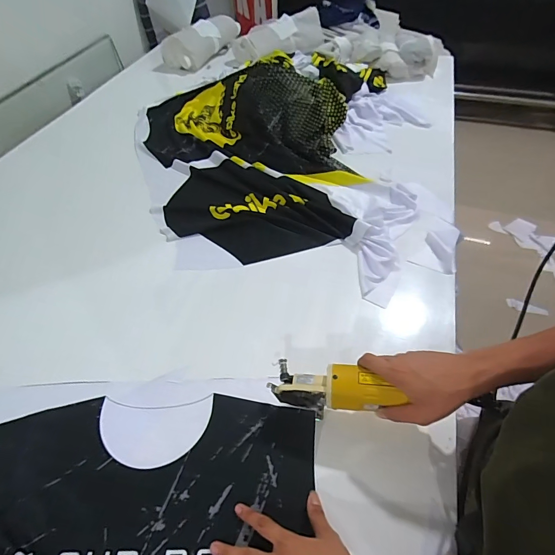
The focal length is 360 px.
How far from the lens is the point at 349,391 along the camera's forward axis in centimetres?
47.4

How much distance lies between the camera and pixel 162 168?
97.9 cm

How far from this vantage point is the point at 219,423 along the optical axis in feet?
1.77

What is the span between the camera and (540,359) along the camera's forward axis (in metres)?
0.39

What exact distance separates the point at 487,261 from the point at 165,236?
1.79 meters

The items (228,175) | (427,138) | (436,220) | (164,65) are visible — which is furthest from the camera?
(164,65)

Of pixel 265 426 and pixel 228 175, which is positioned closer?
pixel 265 426

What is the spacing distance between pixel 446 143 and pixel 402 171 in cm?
20.3

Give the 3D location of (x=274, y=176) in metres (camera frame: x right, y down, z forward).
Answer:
(-0.008, -0.257, 0.908)

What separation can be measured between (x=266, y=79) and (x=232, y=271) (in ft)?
2.08

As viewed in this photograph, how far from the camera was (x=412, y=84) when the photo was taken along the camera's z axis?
4.167ft

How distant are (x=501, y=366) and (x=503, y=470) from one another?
0.12 meters

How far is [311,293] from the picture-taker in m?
0.68

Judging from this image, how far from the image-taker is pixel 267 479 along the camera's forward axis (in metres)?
0.49

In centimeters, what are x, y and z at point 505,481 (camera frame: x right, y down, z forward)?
(20.8, 18.5, 32.5)

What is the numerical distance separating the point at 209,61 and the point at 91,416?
1455mm

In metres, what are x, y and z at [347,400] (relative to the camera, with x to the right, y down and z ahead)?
(0.093, 0.164, 0.478)

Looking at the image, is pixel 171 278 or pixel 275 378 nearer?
pixel 275 378

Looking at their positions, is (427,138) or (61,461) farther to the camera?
(427,138)

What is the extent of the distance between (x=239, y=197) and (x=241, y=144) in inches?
10.08

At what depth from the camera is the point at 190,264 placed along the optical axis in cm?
74.7

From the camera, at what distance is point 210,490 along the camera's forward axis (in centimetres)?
48.3

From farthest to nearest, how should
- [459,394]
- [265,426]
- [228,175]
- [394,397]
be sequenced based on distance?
1. [228,175]
2. [265,426]
3. [394,397]
4. [459,394]
